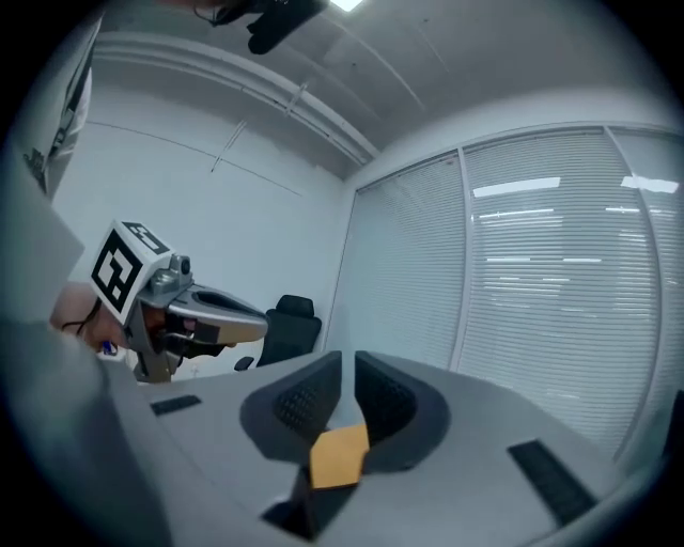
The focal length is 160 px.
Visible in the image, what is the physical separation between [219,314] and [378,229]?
1.318m

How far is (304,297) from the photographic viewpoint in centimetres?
157.2

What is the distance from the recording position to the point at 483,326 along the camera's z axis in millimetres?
618

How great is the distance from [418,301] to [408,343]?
0.864ft

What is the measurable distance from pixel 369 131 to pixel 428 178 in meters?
1.470

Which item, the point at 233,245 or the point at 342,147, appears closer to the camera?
the point at 233,245

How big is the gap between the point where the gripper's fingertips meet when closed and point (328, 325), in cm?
149.7

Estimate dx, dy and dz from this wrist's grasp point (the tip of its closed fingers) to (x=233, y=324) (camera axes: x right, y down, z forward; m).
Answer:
(-0.099, -0.003, 0.023)

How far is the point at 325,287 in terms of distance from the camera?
173.9 cm

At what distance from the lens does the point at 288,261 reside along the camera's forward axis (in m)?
1.505

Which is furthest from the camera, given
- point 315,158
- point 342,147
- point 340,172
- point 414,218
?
point 340,172

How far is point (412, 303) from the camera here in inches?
37.52

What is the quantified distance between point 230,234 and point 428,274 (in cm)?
153.8

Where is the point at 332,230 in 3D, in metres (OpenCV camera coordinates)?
(-0.152, -0.472, 1.817)

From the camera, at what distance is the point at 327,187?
1758 millimetres

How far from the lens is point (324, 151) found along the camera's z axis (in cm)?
171.8

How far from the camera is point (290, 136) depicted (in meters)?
1.437

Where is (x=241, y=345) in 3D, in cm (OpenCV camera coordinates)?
(-94.8, 67.2, 122.7)

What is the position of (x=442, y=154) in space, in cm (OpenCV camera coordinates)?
(72.7, -87.9, 94.5)

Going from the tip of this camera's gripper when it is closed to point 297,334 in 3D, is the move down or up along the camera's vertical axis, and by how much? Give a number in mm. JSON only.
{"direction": "down", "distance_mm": 532}

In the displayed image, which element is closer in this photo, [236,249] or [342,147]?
[236,249]

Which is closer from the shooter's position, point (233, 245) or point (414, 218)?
point (414, 218)

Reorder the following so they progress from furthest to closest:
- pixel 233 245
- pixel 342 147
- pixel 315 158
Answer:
pixel 315 158 > pixel 342 147 > pixel 233 245

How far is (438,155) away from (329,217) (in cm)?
123.9

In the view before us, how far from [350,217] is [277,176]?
85.5cm

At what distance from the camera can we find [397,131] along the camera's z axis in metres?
1.386

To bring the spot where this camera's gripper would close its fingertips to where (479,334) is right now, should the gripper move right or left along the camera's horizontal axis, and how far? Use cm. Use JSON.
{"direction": "right", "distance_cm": 65.5}
